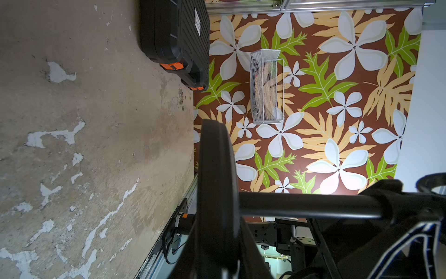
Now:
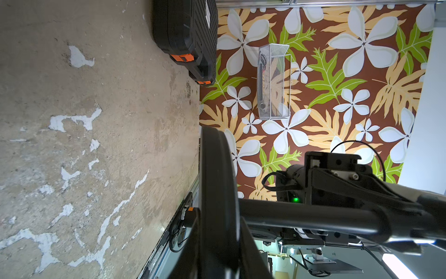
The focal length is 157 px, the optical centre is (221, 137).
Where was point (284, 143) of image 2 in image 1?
[279, 147]
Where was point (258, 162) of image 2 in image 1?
[253, 166]
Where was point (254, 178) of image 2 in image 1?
[249, 182]
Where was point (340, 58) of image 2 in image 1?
[331, 61]
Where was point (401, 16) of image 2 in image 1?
[390, 20]
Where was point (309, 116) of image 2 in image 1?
[303, 119]
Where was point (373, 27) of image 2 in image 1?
[363, 31]
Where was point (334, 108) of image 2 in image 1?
[327, 111]
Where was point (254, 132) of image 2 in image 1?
[249, 136]
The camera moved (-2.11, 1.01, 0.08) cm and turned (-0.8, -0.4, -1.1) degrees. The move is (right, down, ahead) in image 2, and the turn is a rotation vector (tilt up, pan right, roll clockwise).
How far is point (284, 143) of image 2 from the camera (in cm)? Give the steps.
Same point in image 1: (279, 147)
Lens distortion: small
Corrected for the turn = (279, 147) rotated by (0.8, 0.4, 1.1) degrees = (280, 146)
Disparity in x = 280 - 284 = -4 px, too small to triangulate
Depth by eye: about 75.9 cm
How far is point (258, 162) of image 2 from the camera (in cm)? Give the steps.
Same point in image 1: (253, 166)
Lens distortion: small
Corrected for the turn = (253, 166) rotated by (0.8, 0.4, 1.1) degrees = (254, 164)
Disparity in x = 254 - 258 = -4 px, too small to triangulate
Depth by eye: about 79.6 cm
